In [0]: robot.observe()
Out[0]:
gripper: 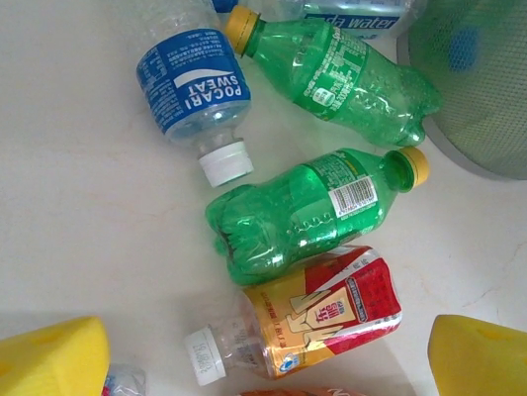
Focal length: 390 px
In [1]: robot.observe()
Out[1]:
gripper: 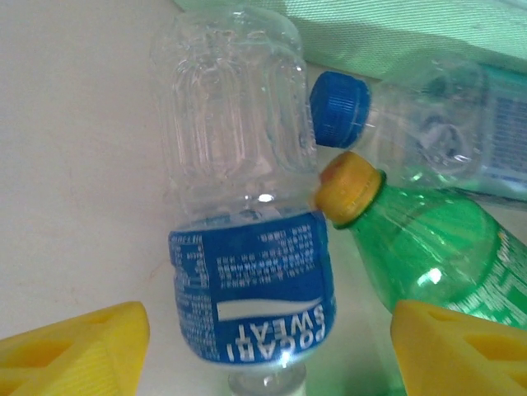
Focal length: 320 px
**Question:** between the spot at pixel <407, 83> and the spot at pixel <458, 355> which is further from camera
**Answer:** The spot at pixel <407, 83>

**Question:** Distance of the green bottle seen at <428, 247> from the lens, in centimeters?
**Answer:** 13.0cm

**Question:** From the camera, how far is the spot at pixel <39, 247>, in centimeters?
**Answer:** 14.7cm

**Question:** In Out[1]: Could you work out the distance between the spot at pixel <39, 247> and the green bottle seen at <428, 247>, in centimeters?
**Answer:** 17.0cm

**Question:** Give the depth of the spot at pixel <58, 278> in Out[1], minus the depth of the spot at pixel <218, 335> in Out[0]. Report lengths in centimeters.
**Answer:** -7.9cm

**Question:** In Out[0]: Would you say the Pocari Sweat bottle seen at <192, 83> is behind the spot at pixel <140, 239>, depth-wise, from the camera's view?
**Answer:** No

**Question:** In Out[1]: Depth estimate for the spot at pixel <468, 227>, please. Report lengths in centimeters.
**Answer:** 12.9cm

